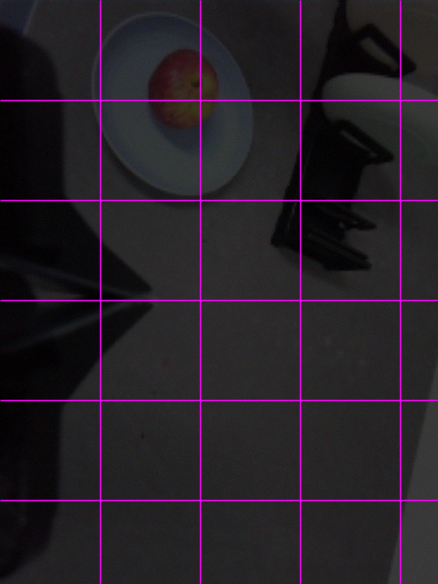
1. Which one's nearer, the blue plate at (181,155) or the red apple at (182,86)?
the red apple
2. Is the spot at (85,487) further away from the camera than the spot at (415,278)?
no
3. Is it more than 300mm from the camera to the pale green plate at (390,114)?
yes
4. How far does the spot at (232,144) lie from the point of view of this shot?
531mm
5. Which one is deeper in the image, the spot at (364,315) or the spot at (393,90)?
the spot at (364,315)
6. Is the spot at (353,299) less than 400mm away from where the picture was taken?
no
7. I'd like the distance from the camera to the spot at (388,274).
699mm
